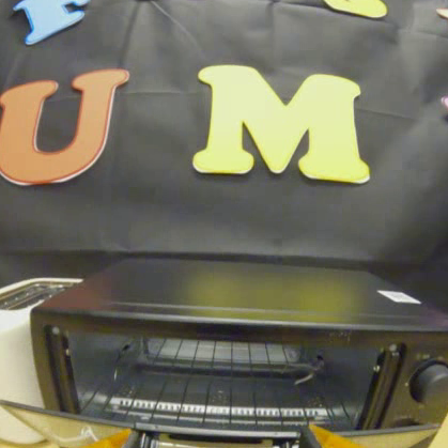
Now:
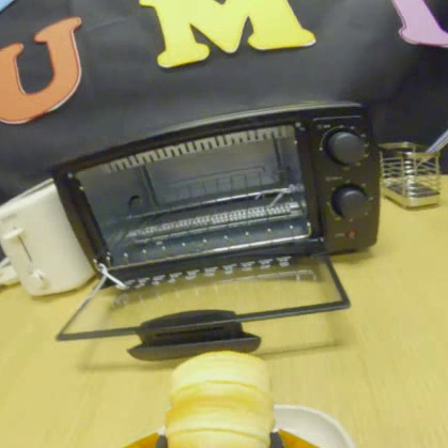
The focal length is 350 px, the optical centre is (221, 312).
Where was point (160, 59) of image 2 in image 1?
[197, 158]
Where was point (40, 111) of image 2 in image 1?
[43, 178]
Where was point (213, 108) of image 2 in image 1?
[236, 238]
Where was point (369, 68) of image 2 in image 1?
[414, 226]
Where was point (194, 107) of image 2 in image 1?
[215, 231]
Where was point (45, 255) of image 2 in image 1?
out of view
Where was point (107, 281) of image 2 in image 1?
out of view
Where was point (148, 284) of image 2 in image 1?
out of view
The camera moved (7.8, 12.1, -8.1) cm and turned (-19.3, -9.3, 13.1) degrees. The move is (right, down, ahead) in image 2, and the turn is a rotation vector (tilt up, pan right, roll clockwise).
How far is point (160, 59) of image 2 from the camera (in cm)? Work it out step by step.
In image 1: (197, 158)
Lens distortion: too large to triangulate
Depth: about 54.1 cm
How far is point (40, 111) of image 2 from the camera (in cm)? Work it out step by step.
In image 1: (43, 178)
Lens distortion: too large to triangulate
Depth: about 59.7 cm
